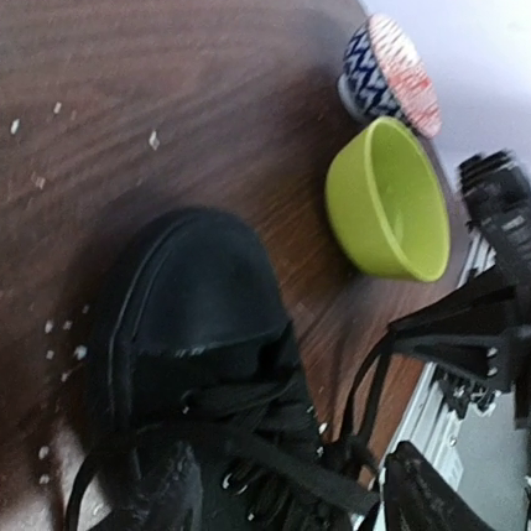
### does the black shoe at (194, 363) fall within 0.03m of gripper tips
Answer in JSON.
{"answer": false}

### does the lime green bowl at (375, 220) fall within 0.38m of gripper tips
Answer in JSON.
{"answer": true}

